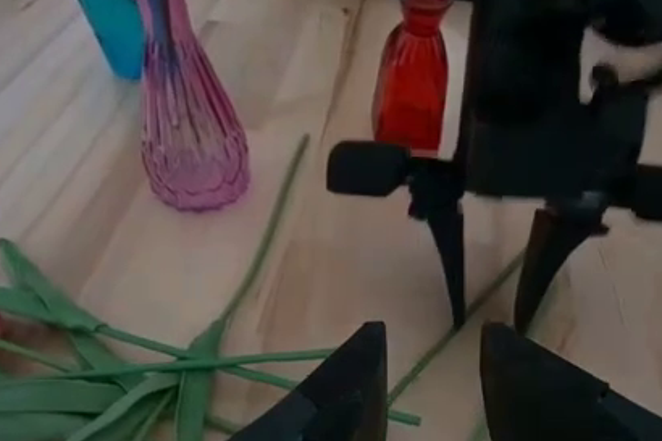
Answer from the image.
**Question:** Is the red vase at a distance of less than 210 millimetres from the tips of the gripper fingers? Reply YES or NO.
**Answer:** NO

